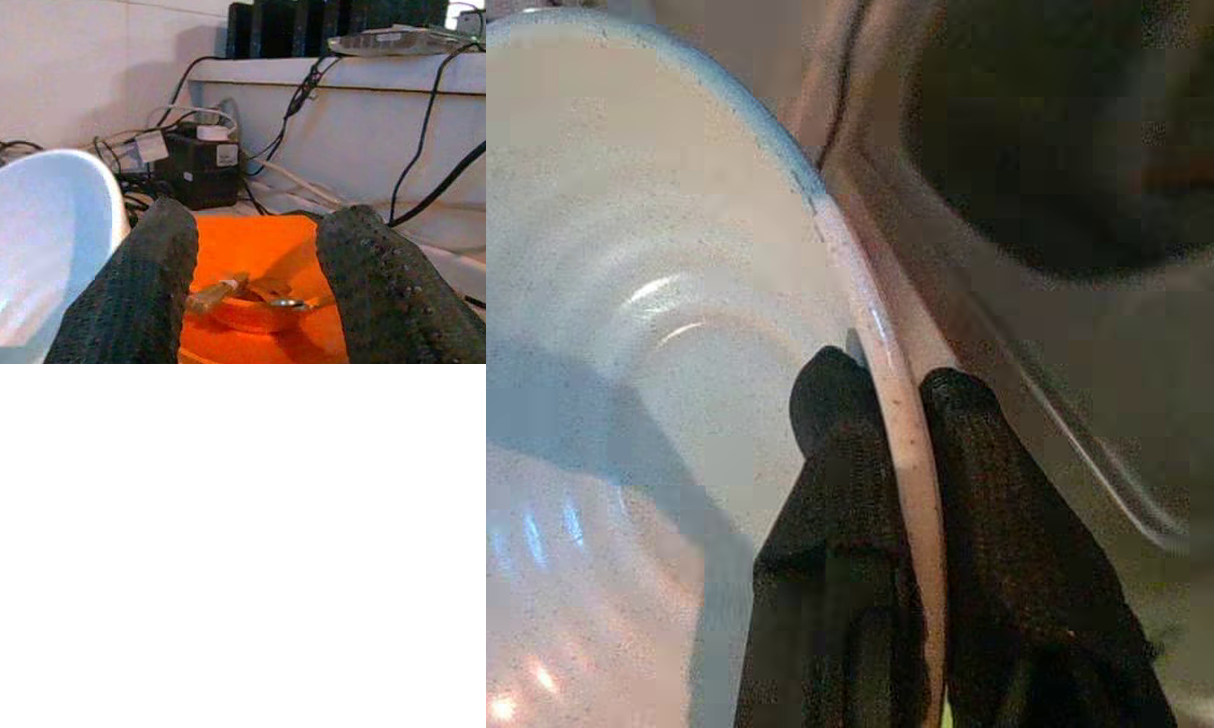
Question: The surface at (221, 272) or the surface at (99, 181): which one is nearer the camera?
Answer: the surface at (99, 181)

Question: How far back from the lens is the surface at (158, 110)?
Answer: 828 millimeters

Question: Of the surface at (156, 56) and the surface at (481, 265), which has the smaller depth?
Answer: the surface at (481, 265)

Question: In terms of depth, which comes first from the camera: the surface at (362, 60) or the surface at (137, 110)?
Answer: the surface at (362, 60)

Question: Calculate the distance from the surface at (221, 272) to the surface at (158, 110).
Answer: 483 millimeters

